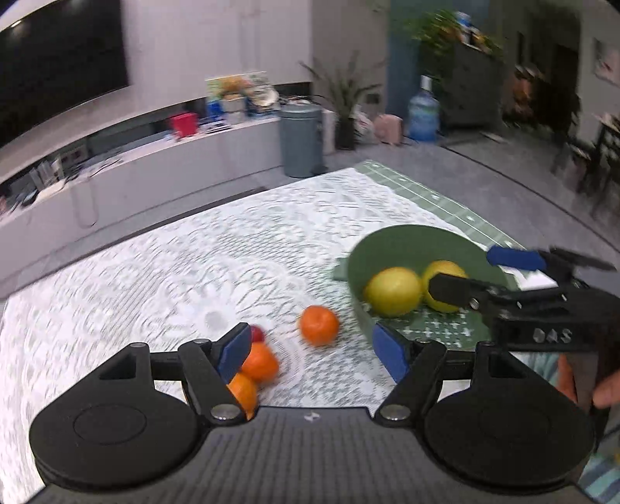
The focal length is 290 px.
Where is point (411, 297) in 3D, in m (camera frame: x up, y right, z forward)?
(-0.045, 0.116, 0.320)

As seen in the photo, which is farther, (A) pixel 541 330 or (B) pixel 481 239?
(B) pixel 481 239

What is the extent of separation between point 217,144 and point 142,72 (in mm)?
659

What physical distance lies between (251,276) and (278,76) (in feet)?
5.714

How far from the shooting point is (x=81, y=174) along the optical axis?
1.150 metres

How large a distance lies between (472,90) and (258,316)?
311.9 centimetres

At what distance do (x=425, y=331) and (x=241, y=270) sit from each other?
0.271 m

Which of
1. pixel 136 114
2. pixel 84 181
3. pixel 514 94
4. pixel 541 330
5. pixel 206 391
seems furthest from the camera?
pixel 514 94

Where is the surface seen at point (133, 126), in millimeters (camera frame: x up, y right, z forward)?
(780, -1054, 1345)

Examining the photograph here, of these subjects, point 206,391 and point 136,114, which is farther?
point 136,114

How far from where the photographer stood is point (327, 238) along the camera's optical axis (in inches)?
18.92

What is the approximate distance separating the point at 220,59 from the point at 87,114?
0.849 meters

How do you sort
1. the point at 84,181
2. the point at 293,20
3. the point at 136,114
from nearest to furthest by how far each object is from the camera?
the point at 84,181
the point at 136,114
the point at 293,20

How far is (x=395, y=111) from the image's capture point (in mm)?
2307

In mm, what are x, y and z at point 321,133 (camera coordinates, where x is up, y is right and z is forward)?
(695, 56, 1504)

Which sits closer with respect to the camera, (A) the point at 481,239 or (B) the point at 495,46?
(A) the point at 481,239

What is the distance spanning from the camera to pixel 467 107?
234.0 centimetres

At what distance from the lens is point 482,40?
6.865ft

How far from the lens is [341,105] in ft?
5.979

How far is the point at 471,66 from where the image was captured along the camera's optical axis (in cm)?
205.5

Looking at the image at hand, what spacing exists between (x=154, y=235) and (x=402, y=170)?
1608 mm

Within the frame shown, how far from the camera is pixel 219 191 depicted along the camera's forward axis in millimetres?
1558

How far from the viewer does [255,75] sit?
1527 mm
